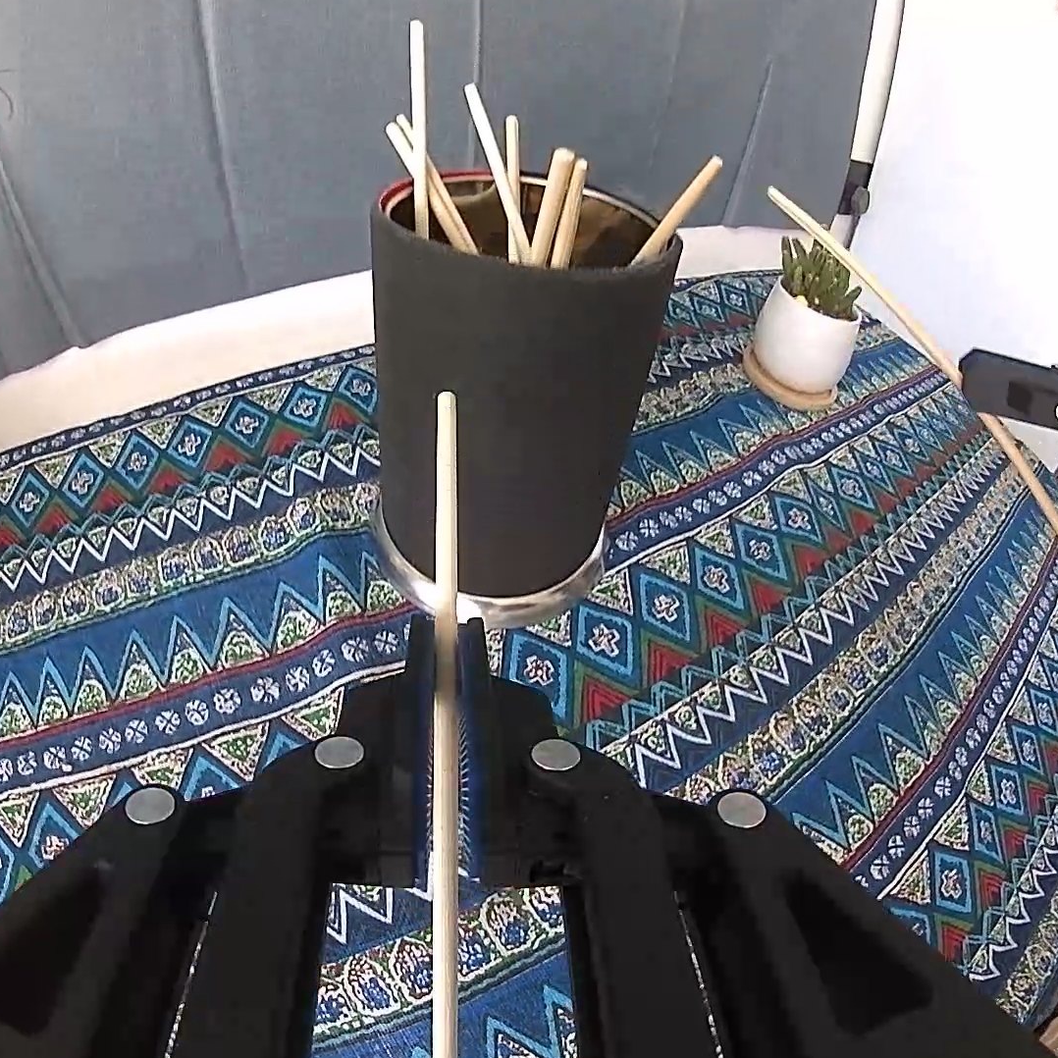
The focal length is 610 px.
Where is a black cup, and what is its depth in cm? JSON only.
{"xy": [543, 353], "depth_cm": 17.4}
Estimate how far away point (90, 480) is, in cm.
32.0
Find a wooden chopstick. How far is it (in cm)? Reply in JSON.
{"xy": [658, 238], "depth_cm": 17.3}
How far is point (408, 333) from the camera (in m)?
0.19
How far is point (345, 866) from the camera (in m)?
0.07
